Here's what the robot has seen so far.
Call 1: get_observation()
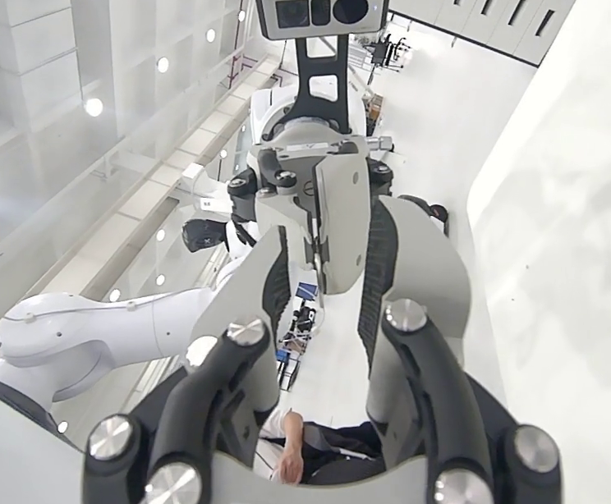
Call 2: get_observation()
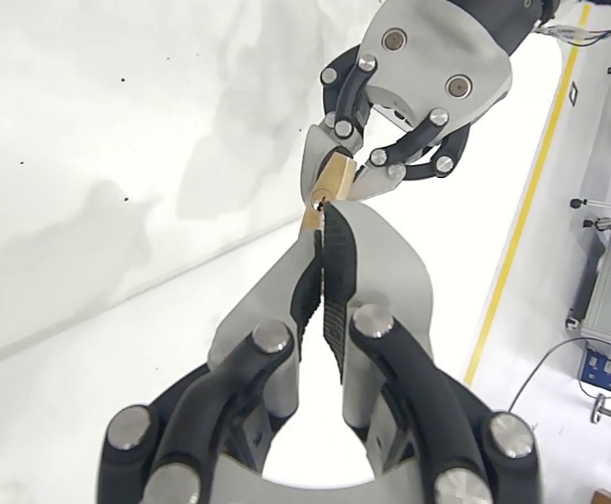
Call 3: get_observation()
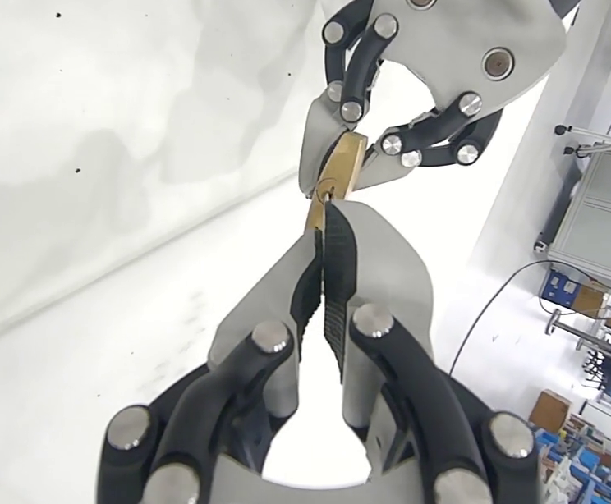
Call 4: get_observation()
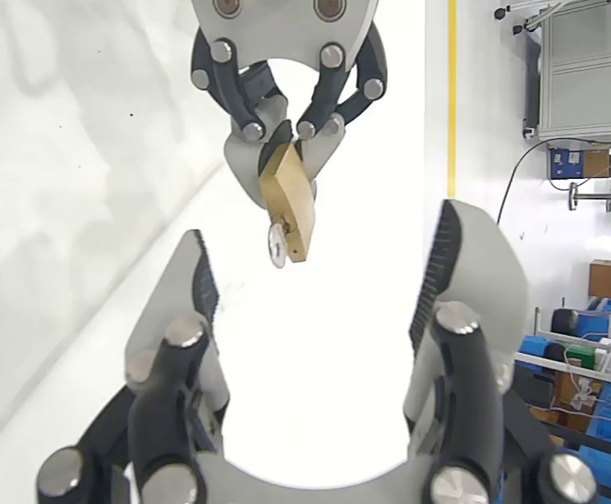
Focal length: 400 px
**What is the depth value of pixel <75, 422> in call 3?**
0.24 meters.

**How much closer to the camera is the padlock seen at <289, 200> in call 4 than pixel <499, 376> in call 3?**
3.33 meters.

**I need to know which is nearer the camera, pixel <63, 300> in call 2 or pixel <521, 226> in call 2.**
Pixel <63, 300> in call 2.

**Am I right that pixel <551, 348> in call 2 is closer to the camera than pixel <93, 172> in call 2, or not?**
No.

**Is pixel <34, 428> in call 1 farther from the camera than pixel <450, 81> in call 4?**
No.

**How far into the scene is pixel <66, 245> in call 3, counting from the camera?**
0.21 meters.

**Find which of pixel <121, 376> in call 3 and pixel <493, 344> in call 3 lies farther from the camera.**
Pixel <493, 344> in call 3.

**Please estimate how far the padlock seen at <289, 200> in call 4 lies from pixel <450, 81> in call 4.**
2.16 meters.

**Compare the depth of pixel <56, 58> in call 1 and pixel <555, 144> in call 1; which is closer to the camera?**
Pixel <555, 144> in call 1.

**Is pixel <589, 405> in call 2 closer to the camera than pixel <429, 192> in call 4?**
No.

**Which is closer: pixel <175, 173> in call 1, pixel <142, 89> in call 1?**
Pixel <142, 89> in call 1.

